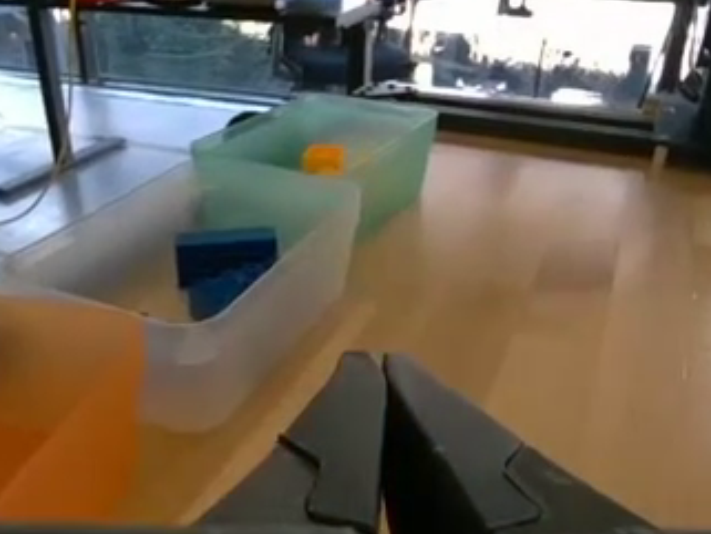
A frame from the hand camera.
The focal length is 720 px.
Between the spot at (69, 329) and the spot at (120, 36), which is nearer the lens? Tell me briefly.

I'd say the spot at (69, 329).

How far is the spot at (331, 289) from me, looking through this camera in cm? Tell me briefly.

About 43.4 centimetres from the camera.

Depth reading at the spot at (612, 280) in cm? Tell me briefly.

Maybe 47.3 centimetres.

Between the spot at (508, 69) and the spot at (109, 251), which is further from where the shot was taken? Tell me briefly.

The farther one is the spot at (508, 69).

distance camera the spot at (317, 1)
Answer in cm. Tell me briefly.

It's roughly 183.9 centimetres from the lens.

Any idea how far the spot at (317, 1) is from the spot at (69, 329) in cm? Tell me briefly.

169.0 centimetres

Report the point-to-point distance between the spot at (120, 36) and the spot at (508, 69). Answer in cm. Tell me briefly.

Around 198.8 centimetres.

What's the length of the vector from the spot at (109, 251) to the spot at (331, 289) in cm? Tell me briefly.

That's roughly 13.6 centimetres.

